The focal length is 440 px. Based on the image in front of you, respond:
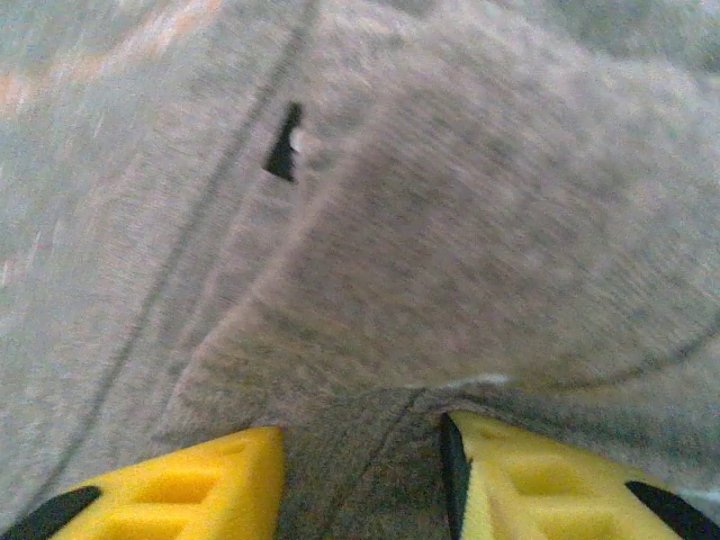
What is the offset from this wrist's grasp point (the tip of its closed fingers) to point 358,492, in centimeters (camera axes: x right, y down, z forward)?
(0.0, 2.0, 1.6)

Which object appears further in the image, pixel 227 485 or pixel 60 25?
pixel 60 25

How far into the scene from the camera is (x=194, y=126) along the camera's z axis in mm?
121

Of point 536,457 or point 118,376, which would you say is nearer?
point 536,457

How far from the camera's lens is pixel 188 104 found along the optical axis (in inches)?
4.76

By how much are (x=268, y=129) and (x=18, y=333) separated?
0.294ft

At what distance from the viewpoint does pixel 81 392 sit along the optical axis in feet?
0.395

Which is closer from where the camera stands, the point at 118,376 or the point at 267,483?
the point at 267,483

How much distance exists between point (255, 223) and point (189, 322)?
0.104ft

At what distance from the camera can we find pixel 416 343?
111 mm

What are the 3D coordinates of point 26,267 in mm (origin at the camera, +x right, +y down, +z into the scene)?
(-91, -1, 122)

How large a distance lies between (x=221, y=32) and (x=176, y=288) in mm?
72

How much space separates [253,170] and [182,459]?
0.074 metres

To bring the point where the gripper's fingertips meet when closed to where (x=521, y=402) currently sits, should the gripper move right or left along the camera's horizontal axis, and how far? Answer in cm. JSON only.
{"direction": "right", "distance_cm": 4.1}

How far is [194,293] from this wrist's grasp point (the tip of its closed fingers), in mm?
58

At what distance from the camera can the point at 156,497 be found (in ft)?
0.228

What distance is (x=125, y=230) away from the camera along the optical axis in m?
0.121

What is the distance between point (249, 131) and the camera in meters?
0.120

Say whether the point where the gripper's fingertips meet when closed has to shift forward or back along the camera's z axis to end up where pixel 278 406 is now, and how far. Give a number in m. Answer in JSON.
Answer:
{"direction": "forward", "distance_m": 0.020}

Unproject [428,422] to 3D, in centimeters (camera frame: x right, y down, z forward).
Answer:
(1.8, 3.8, 11.0)

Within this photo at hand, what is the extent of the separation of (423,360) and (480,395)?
1.7 centimetres

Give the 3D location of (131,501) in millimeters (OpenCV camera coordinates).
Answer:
(-32, 32, 62)

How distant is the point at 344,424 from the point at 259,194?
0.064 metres

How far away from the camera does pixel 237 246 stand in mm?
116

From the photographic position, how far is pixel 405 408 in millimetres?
111
